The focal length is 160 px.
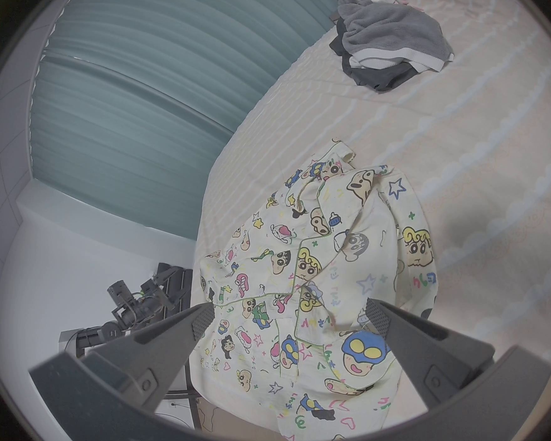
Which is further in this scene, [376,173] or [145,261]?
[145,261]

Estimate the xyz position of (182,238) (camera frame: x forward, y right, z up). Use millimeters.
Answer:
(2237, -1381, -264)

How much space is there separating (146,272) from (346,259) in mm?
2440

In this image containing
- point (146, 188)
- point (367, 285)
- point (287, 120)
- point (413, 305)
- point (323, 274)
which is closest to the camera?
point (413, 305)

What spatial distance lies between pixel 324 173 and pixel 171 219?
7.421 ft

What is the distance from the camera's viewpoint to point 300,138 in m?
0.37

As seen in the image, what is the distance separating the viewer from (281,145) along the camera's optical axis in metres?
0.44

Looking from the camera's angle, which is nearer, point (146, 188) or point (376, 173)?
point (376, 173)

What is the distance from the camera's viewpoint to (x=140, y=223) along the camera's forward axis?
1.83m

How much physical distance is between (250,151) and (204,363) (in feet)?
2.56

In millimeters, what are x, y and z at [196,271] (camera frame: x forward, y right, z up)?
(707, -371, -235)

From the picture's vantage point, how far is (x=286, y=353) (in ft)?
0.65

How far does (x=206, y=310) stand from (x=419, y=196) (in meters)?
0.22

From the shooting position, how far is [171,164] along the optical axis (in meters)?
1.44

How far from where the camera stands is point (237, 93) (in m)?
1.10

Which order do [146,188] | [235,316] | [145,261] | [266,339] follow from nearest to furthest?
[266,339] < [235,316] < [146,188] < [145,261]

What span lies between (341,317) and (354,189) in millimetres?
155

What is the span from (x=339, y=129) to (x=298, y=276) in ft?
0.90

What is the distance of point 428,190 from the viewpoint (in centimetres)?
13.4

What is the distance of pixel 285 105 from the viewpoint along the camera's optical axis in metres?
0.54

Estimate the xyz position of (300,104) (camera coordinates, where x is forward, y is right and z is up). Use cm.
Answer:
(44.9, 7.5, 37.1)

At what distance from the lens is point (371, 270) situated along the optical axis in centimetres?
16.2
